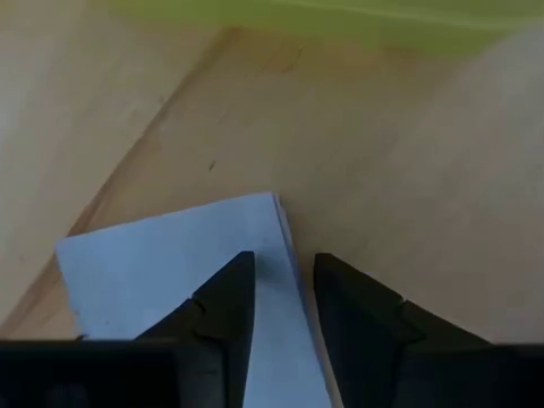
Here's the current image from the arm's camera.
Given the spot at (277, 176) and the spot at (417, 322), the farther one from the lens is the spot at (277, 176).
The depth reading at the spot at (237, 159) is 11 centimetres.
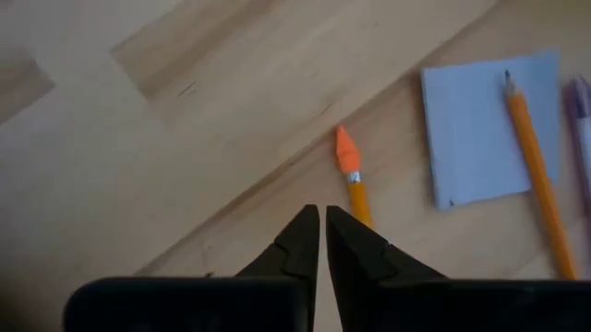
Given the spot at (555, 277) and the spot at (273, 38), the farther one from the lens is the spot at (555, 277).
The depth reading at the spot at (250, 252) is 16 centimetres.
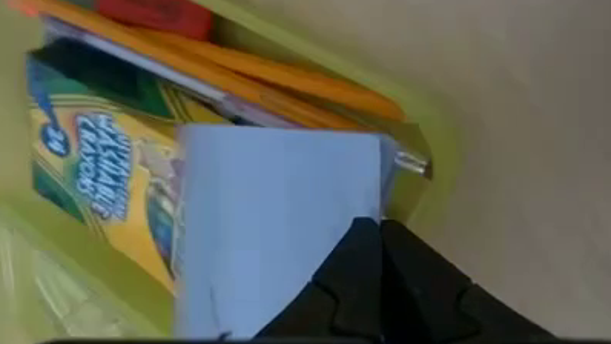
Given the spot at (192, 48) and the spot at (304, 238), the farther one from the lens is the spot at (192, 48).
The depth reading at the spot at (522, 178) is 15 centimetres.
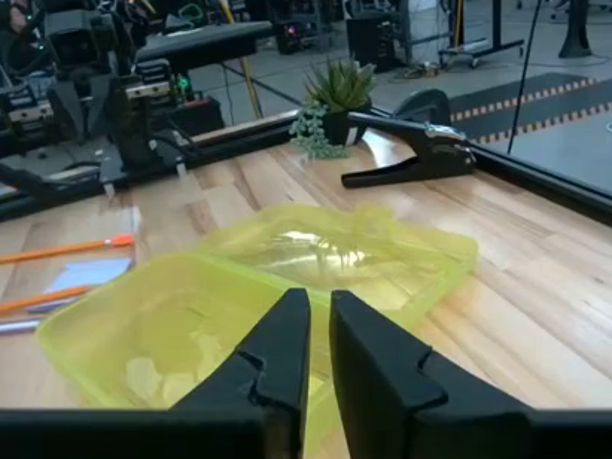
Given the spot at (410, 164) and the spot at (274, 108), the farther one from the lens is the spot at (274, 108).
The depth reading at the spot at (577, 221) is 42 centimetres.
